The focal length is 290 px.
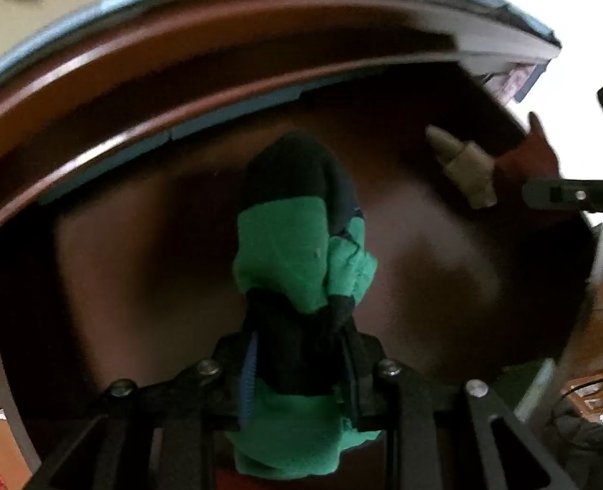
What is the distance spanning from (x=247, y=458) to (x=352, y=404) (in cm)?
5.4

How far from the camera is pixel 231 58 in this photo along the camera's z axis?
154mm

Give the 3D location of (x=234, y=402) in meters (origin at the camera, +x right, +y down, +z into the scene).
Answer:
(-0.017, 0.041, 0.067)

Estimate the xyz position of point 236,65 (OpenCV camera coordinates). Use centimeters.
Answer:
(-4.0, -11.2, 15.4)

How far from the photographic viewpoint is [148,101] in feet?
0.427

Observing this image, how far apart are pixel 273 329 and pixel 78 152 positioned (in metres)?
0.130

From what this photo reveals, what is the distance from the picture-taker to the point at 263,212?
10.3 cm

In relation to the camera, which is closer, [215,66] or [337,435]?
[337,435]

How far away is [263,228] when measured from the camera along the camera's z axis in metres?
0.101

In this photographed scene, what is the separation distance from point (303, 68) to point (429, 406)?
7.80 inches

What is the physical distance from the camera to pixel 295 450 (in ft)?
0.262

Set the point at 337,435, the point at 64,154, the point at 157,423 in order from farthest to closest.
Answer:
the point at 64,154 > the point at 337,435 > the point at 157,423

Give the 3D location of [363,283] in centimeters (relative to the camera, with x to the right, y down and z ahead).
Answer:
(2.3, 1.4, 10.7)

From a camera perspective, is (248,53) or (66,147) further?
(248,53)

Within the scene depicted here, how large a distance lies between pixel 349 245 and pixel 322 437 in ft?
0.227

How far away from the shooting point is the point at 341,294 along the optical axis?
0.097 meters

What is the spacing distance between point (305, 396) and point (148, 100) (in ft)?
0.533

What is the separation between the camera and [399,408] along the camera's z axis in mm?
62

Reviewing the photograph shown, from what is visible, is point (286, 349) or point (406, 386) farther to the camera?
point (286, 349)

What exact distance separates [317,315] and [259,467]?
0.216 ft

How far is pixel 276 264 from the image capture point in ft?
0.319

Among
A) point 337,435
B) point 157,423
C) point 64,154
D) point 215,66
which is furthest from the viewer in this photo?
point 215,66

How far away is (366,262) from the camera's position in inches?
4.29
